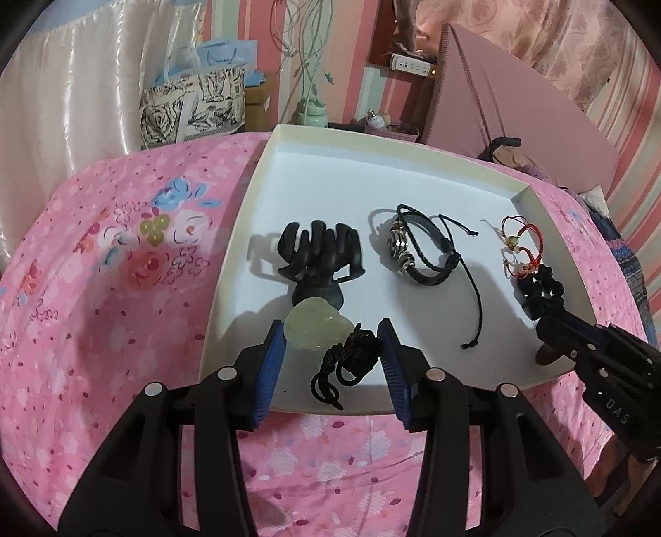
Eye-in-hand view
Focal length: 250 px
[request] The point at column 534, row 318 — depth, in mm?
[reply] Looks like 171 millimeters.
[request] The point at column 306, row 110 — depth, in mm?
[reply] Looks like 746 millimeters.
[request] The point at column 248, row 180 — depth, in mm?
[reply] Looks like 215 millimeters.
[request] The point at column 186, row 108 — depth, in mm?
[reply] Looks like 353 millimeters.
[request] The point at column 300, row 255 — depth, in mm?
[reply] Looks like 124 millimeters.
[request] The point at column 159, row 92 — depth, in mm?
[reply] Looks like 321 millimeters.
